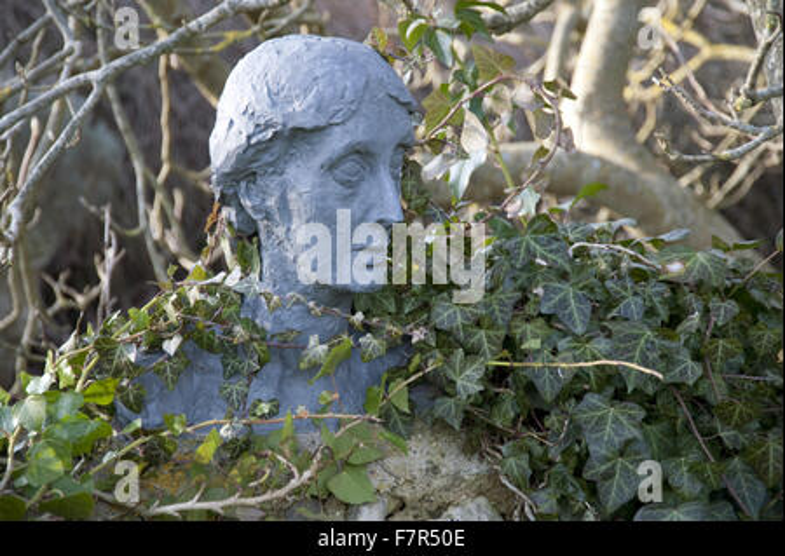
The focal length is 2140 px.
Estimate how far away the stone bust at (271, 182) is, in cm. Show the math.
Endpoints: (341, 37), (215, 419)
Real span ≈ 33.8 cm
Span in the image = sqrt((341 - 215)^2 + (419 - 37)^2) = 402 px
Depth = focal length * real span / span in the image = 2140 * 33.8 / 402 = 179.9 cm
